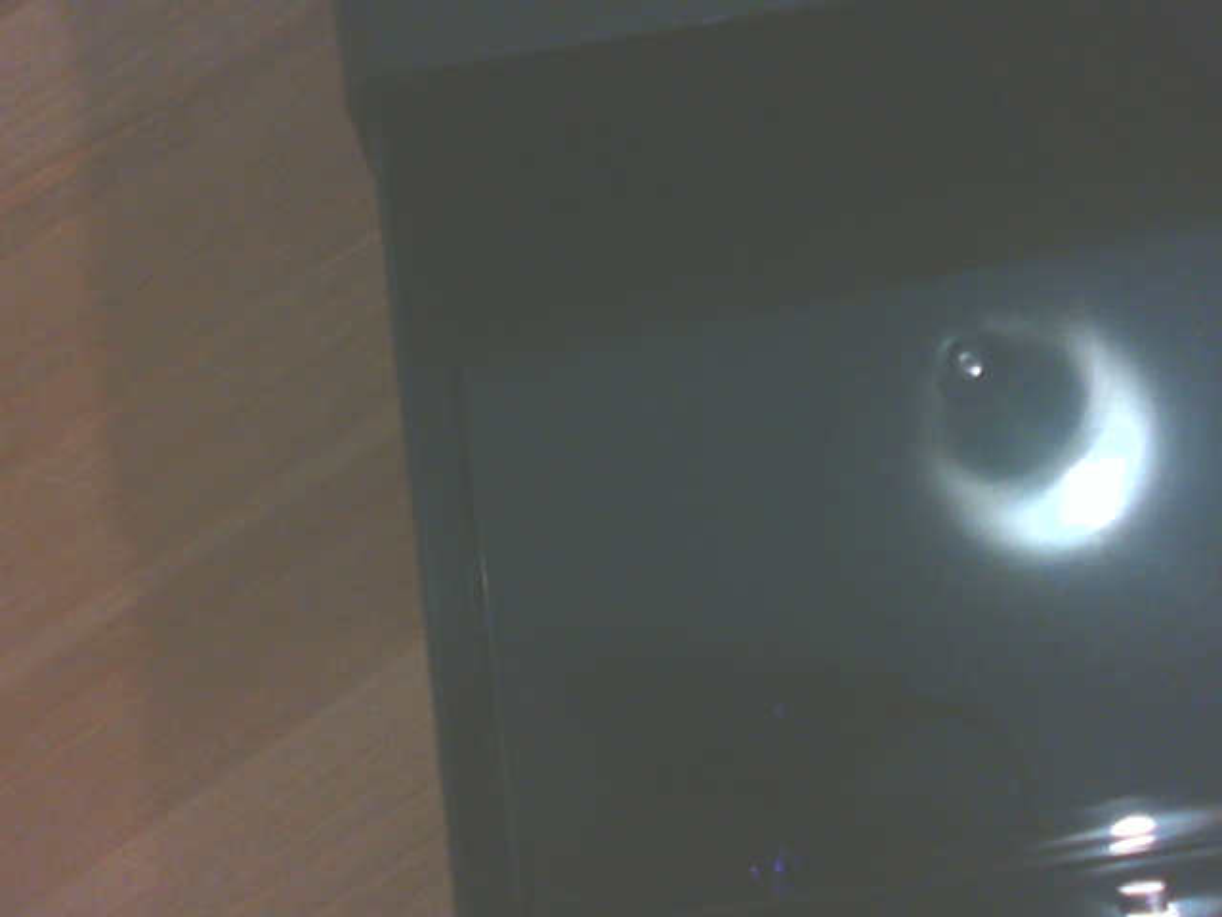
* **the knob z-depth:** 0.279 metres
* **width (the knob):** 0.034 metres
